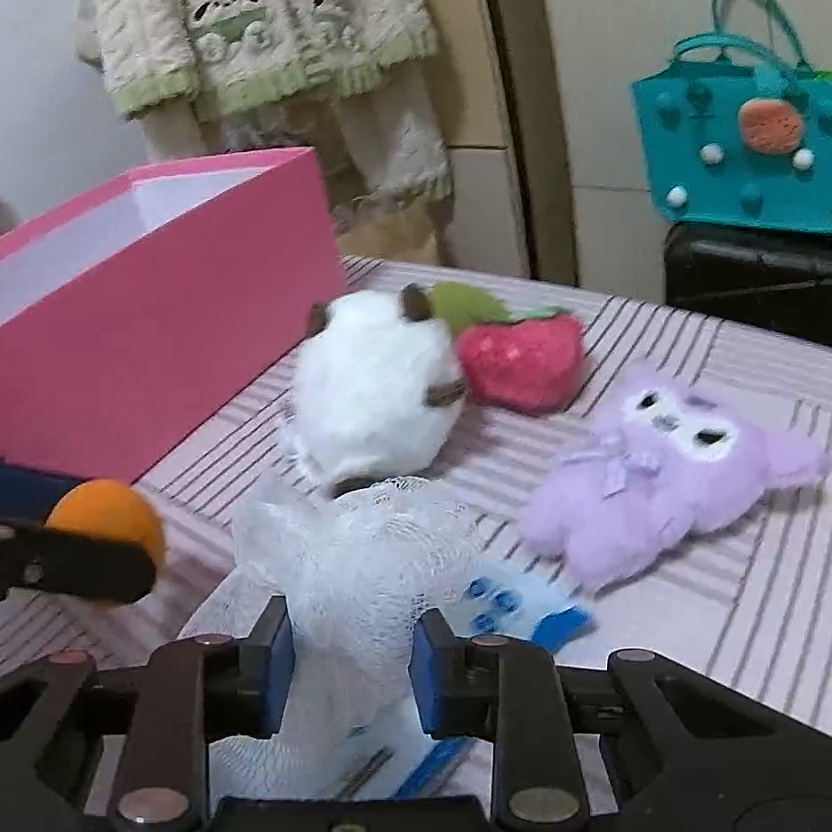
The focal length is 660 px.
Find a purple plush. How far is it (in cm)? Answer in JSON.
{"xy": [669, 464], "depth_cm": 20.5}
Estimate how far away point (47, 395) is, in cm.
26.7
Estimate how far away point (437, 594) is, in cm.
14.3
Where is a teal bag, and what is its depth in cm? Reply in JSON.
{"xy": [764, 143], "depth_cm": 57.5}
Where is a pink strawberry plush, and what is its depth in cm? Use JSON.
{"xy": [522, 364], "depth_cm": 27.9}
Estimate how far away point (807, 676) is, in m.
0.16
